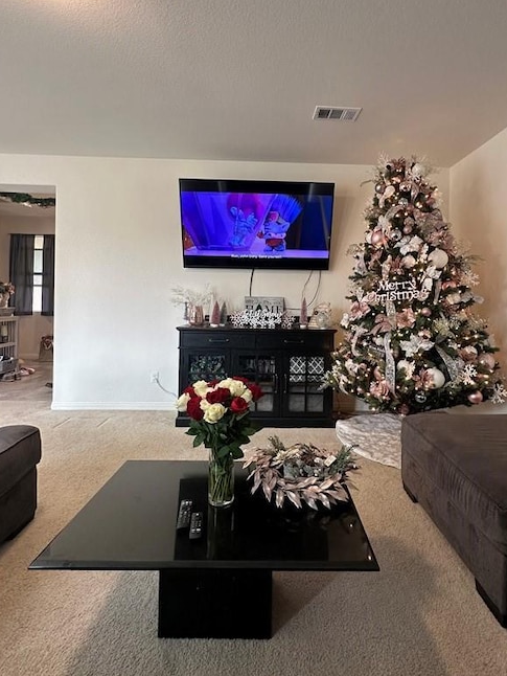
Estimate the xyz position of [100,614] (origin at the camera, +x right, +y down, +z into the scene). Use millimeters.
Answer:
(-553, 1007, 1615)

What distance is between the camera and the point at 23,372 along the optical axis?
20.5 ft

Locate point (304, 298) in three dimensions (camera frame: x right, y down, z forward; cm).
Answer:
(55, -42, 412)

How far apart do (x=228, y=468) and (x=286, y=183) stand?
3012 mm

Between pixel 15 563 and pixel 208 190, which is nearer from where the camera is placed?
pixel 15 563

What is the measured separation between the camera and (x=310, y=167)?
401cm

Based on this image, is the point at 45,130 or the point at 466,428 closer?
the point at 466,428

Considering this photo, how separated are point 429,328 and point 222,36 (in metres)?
2.33

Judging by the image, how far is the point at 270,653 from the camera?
1.41m

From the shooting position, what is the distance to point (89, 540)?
1.35 m

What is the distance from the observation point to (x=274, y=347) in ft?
12.4

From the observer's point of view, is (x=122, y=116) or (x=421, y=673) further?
(x=122, y=116)

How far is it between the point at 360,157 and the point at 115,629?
12.8 feet

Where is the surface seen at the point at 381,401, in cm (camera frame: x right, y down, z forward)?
(99, 47, 306)

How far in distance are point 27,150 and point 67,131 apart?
785mm

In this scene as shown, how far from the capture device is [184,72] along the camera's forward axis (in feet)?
7.98

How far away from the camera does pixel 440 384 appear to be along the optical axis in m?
2.83

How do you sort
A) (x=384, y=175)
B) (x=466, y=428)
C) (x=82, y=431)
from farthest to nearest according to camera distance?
(x=82, y=431)
(x=384, y=175)
(x=466, y=428)

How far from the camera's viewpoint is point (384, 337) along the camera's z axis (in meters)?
3.09

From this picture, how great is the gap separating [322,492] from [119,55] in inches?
102

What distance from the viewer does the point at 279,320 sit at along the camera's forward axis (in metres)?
4.02

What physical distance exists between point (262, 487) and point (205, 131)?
2.93 m

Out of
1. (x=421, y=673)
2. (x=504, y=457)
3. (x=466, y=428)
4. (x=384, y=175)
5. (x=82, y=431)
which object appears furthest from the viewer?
(x=82, y=431)
